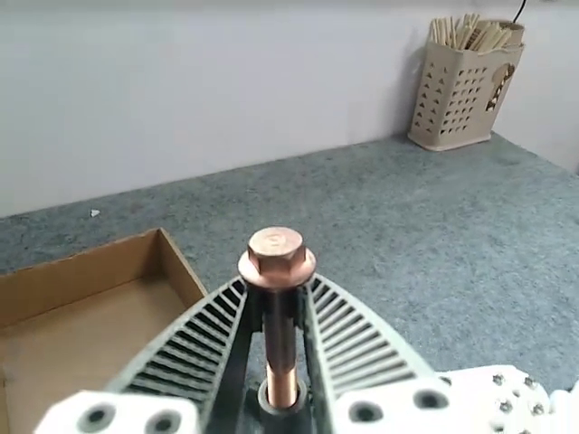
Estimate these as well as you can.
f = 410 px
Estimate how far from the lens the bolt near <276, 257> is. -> 11.4 cm
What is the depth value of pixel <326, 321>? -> 10.2 cm
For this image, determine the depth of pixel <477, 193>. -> 56.7 cm
